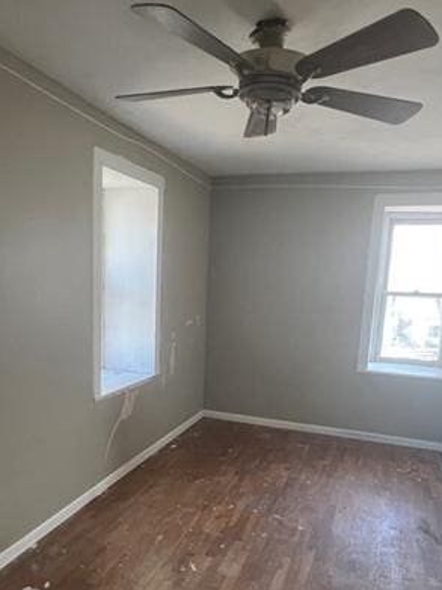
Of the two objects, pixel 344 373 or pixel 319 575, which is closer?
pixel 319 575

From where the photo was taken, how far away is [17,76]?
90.2 inches

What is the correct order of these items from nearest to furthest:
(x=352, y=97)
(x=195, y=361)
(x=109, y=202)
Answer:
(x=352, y=97) < (x=109, y=202) < (x=195, y=361)

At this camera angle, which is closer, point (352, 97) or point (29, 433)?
point (352, 97)

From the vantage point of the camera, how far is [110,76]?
242 centimetres

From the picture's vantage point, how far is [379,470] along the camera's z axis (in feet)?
11.7

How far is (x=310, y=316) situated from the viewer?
174 inches

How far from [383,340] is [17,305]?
10.7 feet

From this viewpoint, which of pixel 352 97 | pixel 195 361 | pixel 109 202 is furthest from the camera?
pixel 195 361

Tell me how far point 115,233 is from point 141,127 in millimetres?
855

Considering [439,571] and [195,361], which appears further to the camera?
[195,361]

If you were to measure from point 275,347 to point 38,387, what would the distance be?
2.54 meters

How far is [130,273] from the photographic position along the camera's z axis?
3726 millimetres

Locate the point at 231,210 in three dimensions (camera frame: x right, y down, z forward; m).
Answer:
(0.10, -0.73, 4.60)

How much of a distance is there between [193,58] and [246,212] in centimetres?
242

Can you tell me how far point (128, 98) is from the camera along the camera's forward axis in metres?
2.09

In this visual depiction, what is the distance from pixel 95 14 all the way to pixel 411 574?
9.18 feet

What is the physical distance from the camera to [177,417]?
416 cm

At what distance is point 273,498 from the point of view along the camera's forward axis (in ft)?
9.88

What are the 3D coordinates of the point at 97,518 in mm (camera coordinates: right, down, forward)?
(-730, 1324, 2643)

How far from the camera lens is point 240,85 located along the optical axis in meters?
1.93

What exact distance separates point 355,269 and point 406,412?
1.33 metres

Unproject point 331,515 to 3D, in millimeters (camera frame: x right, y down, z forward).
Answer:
(690, 1386, 2820)
